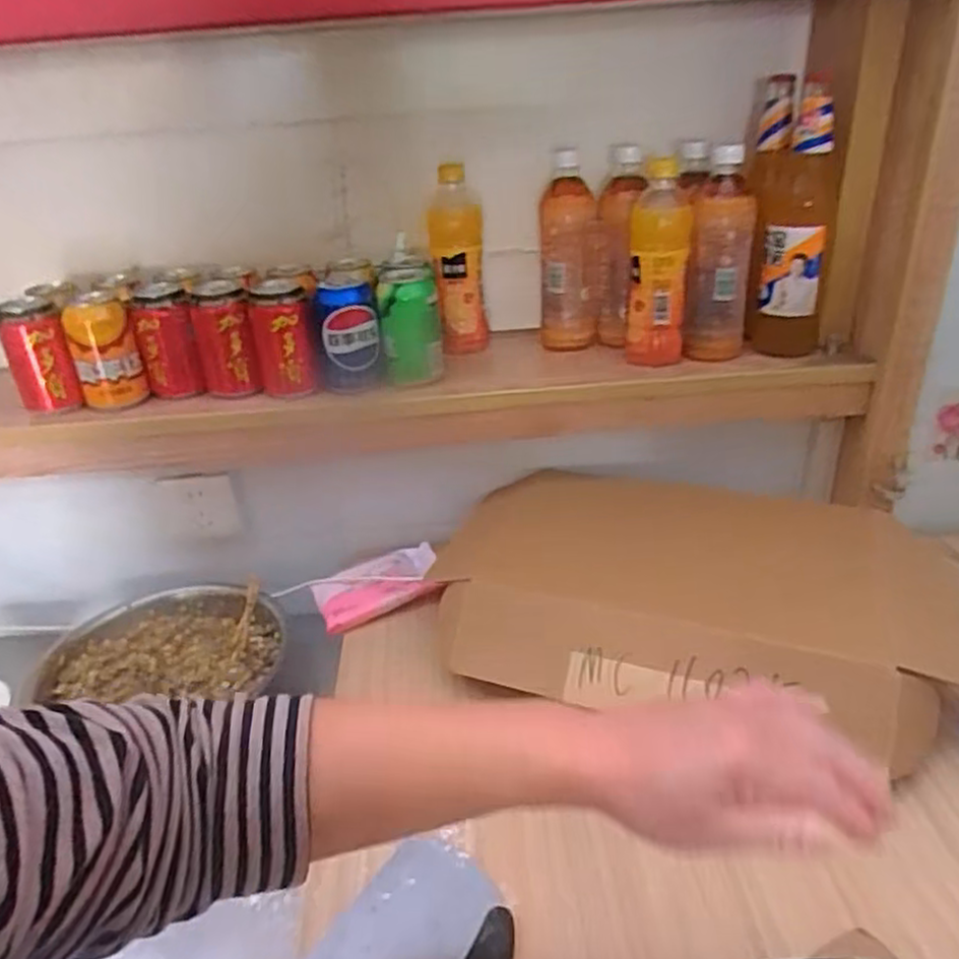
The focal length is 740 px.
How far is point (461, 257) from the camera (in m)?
0.843
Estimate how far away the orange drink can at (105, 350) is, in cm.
78.5
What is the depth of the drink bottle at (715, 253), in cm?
80.3
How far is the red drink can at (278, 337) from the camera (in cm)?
79.4
